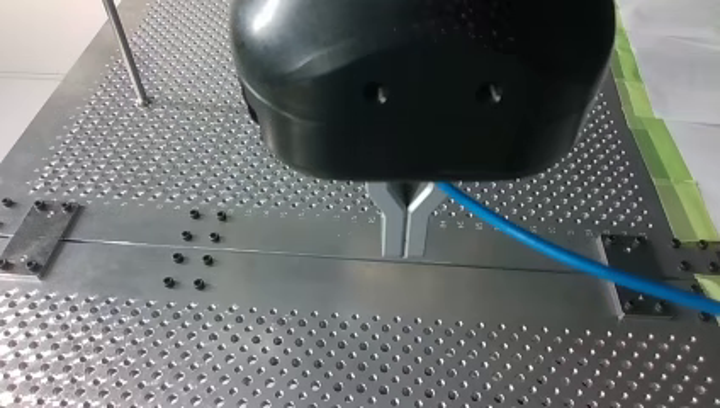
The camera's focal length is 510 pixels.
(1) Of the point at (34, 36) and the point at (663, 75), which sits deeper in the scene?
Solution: The point at (34, 36)
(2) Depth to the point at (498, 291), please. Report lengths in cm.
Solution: Around 52 cm
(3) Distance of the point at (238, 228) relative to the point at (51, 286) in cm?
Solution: Around 19 cm
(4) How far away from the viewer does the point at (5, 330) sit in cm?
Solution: Around 48 cm
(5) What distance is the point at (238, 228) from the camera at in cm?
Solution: Around 57 cm
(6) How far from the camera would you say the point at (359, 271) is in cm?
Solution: Around 53 cm
